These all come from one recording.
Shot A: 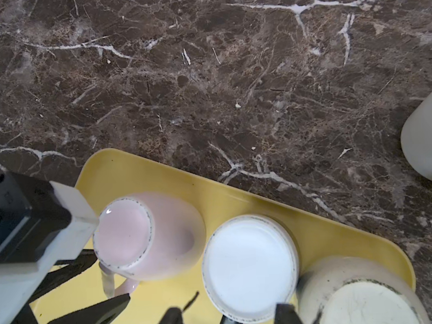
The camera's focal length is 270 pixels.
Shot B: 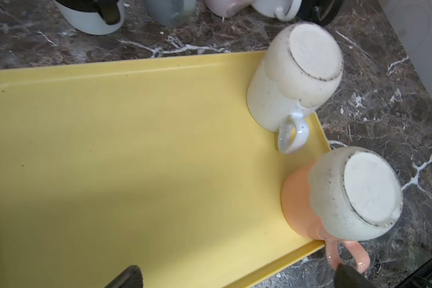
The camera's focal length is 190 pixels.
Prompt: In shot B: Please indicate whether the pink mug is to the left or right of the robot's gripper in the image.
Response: Right.

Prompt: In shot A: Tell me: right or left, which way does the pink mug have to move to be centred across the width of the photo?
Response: Right.

